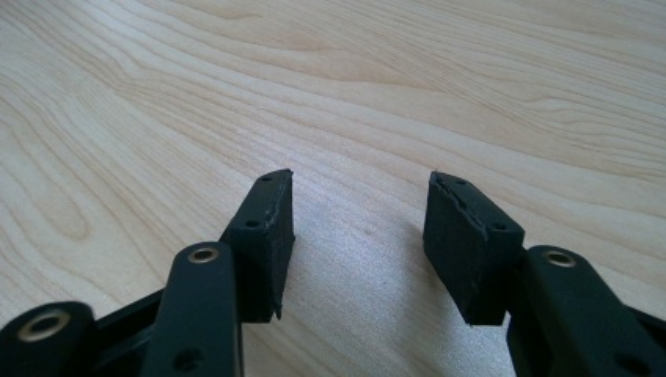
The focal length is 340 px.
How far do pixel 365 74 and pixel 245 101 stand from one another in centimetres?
5.6

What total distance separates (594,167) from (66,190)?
0.192 metres

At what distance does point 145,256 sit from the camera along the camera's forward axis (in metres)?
0.106

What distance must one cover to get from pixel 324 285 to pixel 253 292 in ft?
0.109

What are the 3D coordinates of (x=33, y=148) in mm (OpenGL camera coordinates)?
(-115, 15, -130)

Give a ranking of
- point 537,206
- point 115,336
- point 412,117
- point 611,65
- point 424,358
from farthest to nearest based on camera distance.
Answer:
point 611,65
point 412,117
point 537,206
point 424,358
point 115,336

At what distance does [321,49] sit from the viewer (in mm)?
169

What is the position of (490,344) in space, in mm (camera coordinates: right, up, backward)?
(43, -42, -92)

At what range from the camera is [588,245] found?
109 mm

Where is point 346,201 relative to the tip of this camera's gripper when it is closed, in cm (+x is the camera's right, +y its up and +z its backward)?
(-0.4, 0.2, -0.5)

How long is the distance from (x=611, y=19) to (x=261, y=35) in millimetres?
191

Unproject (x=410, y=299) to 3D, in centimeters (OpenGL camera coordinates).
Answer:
(2.3, -3.2, -9.9)

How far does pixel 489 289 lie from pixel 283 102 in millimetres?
109

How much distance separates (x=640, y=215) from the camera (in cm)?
11.5

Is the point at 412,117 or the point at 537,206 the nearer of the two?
the point at 537,206

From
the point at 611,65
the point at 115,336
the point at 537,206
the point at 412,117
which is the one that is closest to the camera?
the point at 115,336

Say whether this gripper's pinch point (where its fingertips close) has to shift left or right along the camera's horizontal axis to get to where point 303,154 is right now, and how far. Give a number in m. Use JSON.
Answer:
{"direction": "left", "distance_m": 0.020}

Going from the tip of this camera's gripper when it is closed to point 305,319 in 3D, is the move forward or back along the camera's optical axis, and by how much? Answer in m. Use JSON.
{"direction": "back", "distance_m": 0.017}

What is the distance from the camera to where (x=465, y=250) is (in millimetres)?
74

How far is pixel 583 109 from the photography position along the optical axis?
0.145 m

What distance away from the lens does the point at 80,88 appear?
150 mm

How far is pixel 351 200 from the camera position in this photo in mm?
118

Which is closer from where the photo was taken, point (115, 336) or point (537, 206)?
point (115, 336)

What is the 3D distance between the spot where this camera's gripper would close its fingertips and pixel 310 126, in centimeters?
4.4

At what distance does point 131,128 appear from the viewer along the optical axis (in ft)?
0.449

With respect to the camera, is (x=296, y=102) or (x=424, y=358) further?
(x=296, y=102)
